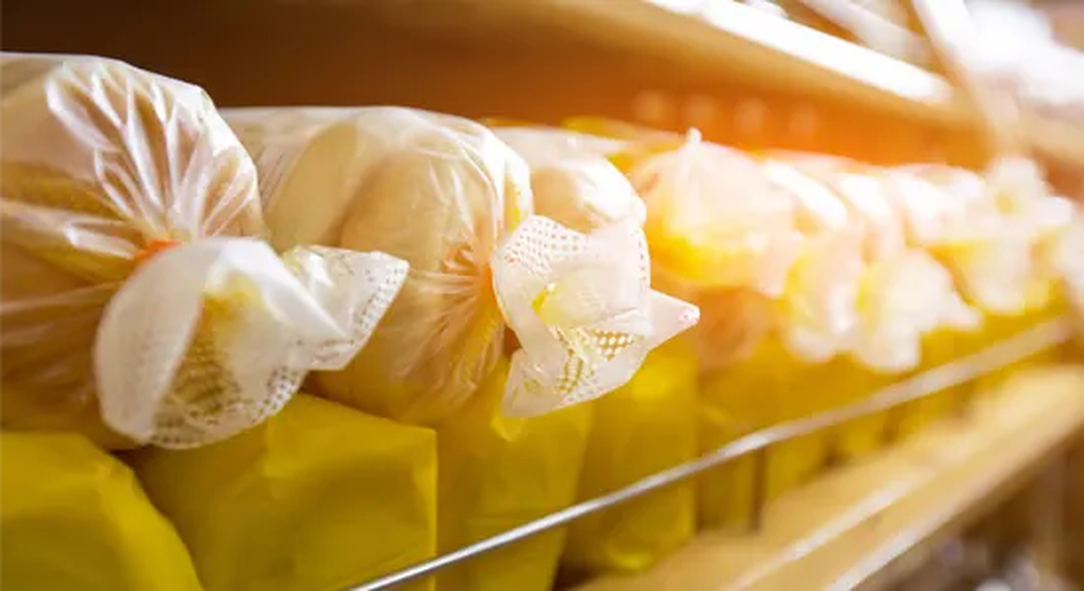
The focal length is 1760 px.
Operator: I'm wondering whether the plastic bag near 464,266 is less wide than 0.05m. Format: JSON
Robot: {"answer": false}
